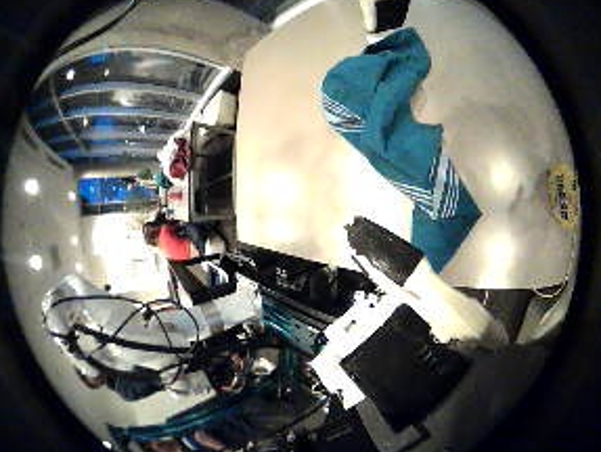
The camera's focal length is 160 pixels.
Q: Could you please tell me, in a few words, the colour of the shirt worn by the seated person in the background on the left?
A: Red
Q: i need the depth for point (197, 227)
A: about 178.5 cm
Q: What's the distance from my viewpoint to the cloth at pixel (403, 124)?
A: about 20.2 cm
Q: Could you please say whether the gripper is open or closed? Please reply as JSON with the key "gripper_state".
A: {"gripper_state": "open"}
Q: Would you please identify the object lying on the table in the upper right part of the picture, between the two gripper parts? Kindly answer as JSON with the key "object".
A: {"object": "teal cloth with white stripes"}
